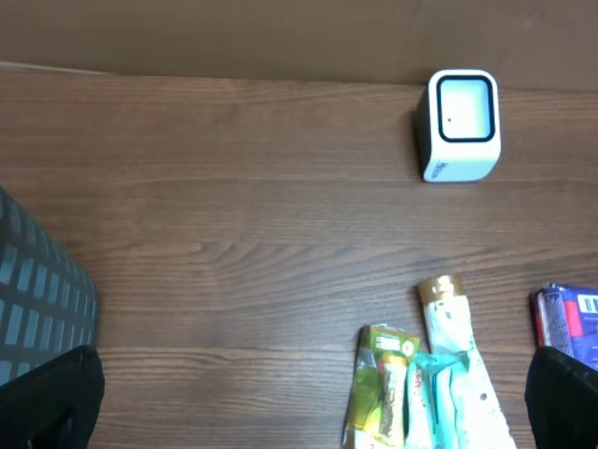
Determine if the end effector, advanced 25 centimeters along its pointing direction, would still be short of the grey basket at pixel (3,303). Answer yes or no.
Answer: No
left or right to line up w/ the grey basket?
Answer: It's left for the grey basket.
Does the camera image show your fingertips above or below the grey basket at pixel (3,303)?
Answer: The fingertips appear below the grey basket at pixel (3,303) in the camera image.
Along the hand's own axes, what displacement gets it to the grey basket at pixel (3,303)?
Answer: It's 19.8 centimeters to the left, 8.7 centimeters down and 13.9 centimeters forward.
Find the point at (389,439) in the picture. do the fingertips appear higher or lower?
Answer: In the picture, the fingertips appear higher than the point at (389,439).
